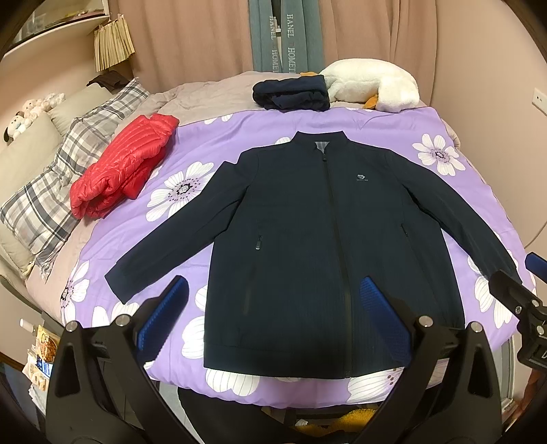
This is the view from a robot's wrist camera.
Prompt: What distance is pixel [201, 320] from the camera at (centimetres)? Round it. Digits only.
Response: 34

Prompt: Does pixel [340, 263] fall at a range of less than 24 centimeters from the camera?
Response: nope

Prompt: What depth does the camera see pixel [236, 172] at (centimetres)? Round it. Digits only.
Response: 57

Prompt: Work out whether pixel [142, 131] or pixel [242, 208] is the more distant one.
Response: pixel [142, 131]

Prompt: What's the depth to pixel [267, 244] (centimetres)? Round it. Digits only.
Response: 43

